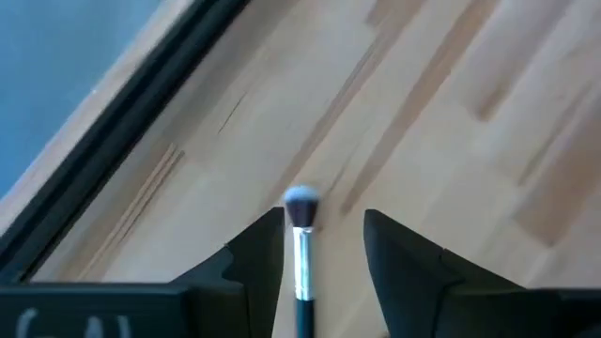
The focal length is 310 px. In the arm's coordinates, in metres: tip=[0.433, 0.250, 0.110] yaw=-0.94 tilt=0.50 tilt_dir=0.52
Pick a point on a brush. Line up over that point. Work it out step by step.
Brush: pixel (300, 246)
Going straight down, the gripper lands at: (312, 221)
Gap right in the image ≈ -0.006 m
Gap up in the image ≈ -0.015 m
Image right, in the arm's axes = (cos(yaw), sin(yaw)) = (cos(-0.94), sin(-0.94)) = (0.590, -0.808)
Image up, in the arm's axes = (-sin(yaw), cos(yaw)) = (0.808, 0.590)
Move = gap right × image right + gap up × image up = -0.006 × (0.590, -0.808) + (-0.015) × (0.808, 0.590) = (-0.016, -0.004) m
Target = tip + move = (0.433, 0.250) + (-0.016, -0.004) = (0.417, 0.246) m
Distance to move = √((-0.016)² + (-0.004)²) = 0.016 m
Already lined up (within 0.02 m)? 0.016 < 0.02, so yes
